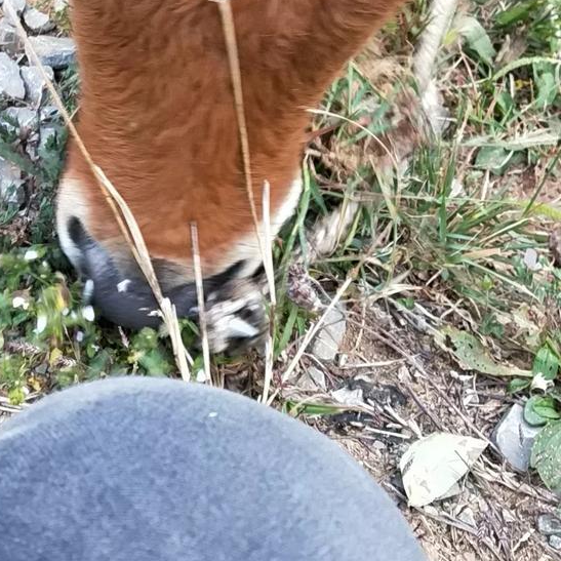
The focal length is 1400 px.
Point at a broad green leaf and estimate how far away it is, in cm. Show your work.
Pixel: (477, 355)
Edges: (440, 331), (527, 377)
Size in the image = √((527 - 440)² + (377 - 331)²) = 98 px
Real size ≈ 6.3 cm
Depth = focal length × real size / size in the image = 1400 × 6.3 / 98 = 90.0 cm
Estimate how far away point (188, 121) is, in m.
0.682
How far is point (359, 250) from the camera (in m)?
0.935
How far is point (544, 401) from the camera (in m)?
0.882
